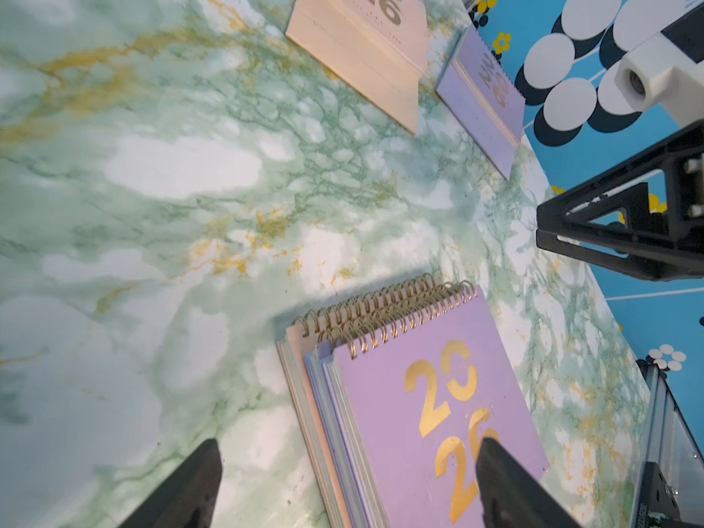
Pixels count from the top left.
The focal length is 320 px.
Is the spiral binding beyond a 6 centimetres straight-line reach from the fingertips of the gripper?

Yes.

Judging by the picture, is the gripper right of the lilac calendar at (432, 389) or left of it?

Left.

